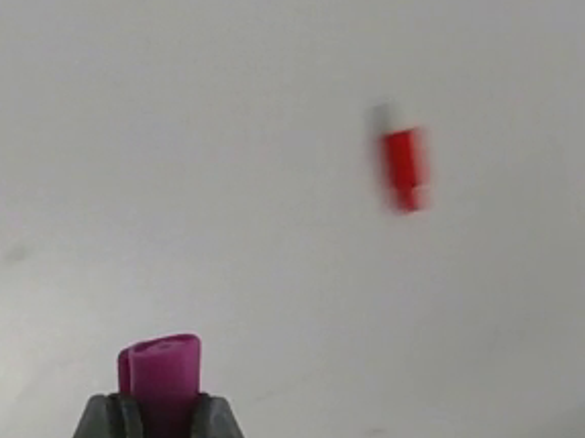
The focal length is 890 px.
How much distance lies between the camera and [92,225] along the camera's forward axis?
0.28 metres

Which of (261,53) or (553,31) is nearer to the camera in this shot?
(261,53)

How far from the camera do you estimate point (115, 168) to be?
0.28m

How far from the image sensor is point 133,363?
128mm

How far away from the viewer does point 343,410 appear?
0.35 meters

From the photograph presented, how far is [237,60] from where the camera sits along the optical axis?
0.32 meters

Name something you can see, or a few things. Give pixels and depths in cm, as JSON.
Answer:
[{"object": "magenta cap", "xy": [160, 371], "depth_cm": 12.9}]

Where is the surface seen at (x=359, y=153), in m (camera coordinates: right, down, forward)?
(0.025, -0.025, 0.356)

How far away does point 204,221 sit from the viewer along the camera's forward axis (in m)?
0.31

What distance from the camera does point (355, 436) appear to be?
1.147 feet

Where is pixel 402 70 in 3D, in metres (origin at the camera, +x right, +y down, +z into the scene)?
(0.043, -0.059, 0.374)

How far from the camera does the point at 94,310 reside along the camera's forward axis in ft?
0.91

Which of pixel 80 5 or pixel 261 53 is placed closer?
pixel 80 5

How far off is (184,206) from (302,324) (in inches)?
2.67

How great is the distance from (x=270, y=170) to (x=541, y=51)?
17.4 cm

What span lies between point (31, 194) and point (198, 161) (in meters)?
0.06

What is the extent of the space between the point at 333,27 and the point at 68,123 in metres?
0.12

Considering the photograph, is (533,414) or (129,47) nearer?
(129,47)
